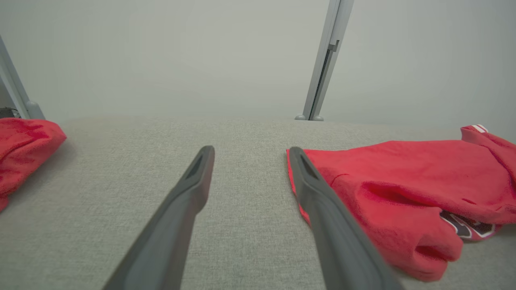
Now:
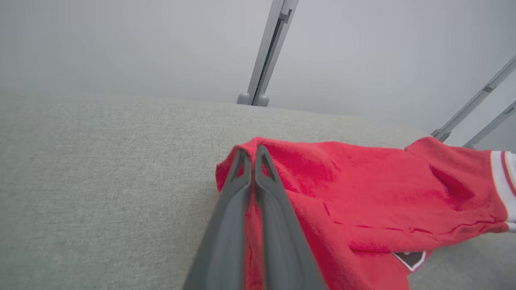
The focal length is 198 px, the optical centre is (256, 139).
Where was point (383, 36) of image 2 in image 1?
[433, 50]
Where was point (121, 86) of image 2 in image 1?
[202, 117]
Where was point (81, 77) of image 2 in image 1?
[174, 111]
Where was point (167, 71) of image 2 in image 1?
[236, 102]
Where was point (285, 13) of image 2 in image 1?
[333, 43]
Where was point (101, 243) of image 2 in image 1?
[227, 196]
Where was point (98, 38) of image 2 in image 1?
[189, 81]
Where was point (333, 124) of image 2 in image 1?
[391, 131]
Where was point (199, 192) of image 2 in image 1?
[285, 173]
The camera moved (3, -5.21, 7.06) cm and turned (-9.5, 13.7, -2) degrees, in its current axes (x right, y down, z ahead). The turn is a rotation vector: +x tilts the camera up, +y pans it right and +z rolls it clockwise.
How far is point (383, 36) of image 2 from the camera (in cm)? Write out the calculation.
Same point in image 1: (433, 50)
Lens distortion: too large to triangulate
Estimated depth ≈ 60.8 cm
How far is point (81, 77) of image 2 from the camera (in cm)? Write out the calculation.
Same point in image 1: (174, 111)
Lens distortion: too large to triangulate
Estimated depth ≈ 51.2 cm
